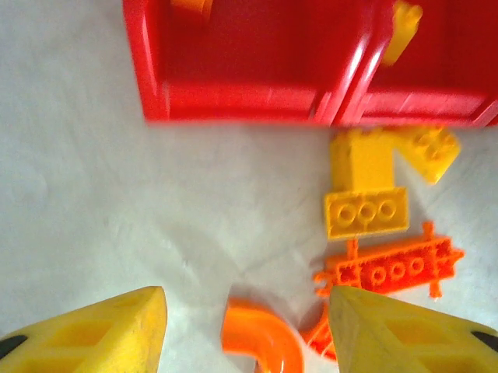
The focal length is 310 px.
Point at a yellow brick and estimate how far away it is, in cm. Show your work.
Pixel: (353, 213)
Opposite edges: (365, 192), (368, 233)
Size in pixels = sqrt((368 - 365)**2 + (233 - 192)**2) = 41 px
Real size ~ 3.0 cm
Distance = focal length * real size / size in pixels = 310 * 3.0 / 41 = 22.7 cm
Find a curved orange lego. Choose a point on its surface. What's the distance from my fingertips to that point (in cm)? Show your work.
Where the fingertips would meet: pixel (247, 303), depth ~ 9.3 cm
Curved orange lego: pixel (253, 332), depth ~ 21.8 cm
Ahead = object depth - fingertip depth = 21.8 - 9.3 = 12.5 cm
Right of the fingertips ~ 0.6 cm
Down from the fingertips ~ 6.9 cm
Total distance = sqrt(ahead**2 + right**2 + down**2) = sqrt(12.5**2 + 0.6**2 + 6.9**2) = 14.3 cm
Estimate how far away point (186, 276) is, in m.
0.220
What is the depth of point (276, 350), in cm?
21.9
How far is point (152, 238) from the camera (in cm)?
21.4
